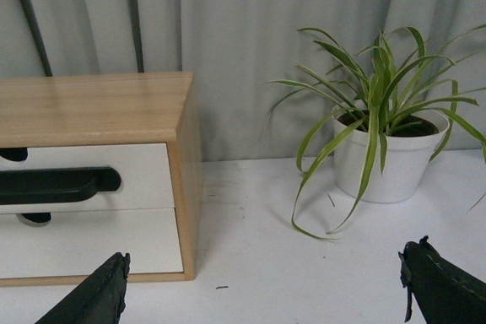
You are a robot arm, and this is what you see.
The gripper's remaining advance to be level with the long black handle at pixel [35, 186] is twenty-one centimetres.
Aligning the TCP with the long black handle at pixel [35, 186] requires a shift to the left.
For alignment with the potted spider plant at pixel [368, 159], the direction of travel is right.
